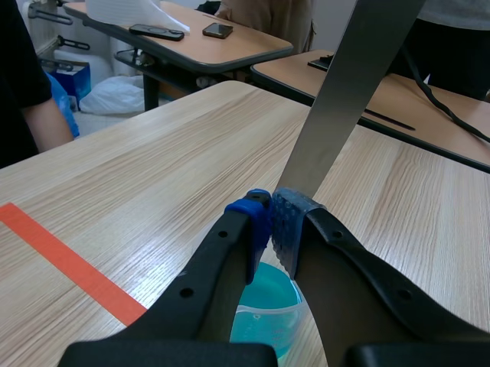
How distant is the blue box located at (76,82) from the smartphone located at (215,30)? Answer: About 130.3 centimetres, straight-line.
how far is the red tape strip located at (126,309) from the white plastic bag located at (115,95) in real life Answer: 204.6 centimetres or so.
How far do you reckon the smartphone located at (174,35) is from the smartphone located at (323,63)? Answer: It comes to 48.4 centimetres.
